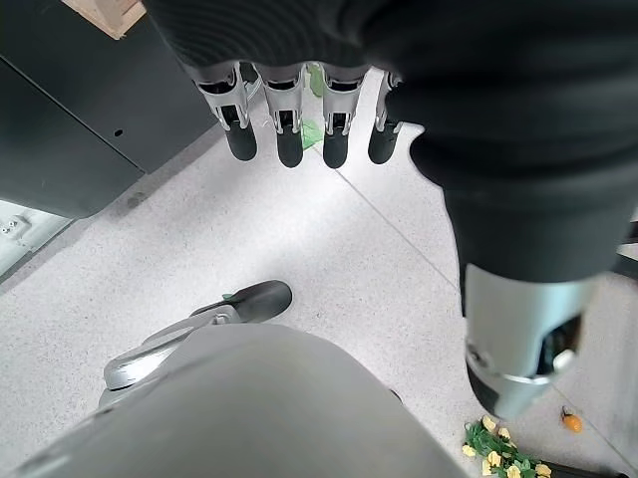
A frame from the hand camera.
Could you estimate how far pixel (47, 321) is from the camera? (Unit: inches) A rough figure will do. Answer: 22 in
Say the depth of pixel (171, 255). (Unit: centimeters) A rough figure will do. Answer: 59 cm
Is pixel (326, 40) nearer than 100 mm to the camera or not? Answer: yes
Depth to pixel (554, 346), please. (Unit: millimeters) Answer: 69 mm
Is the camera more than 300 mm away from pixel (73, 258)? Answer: yes
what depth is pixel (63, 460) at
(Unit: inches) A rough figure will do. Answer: 4 in
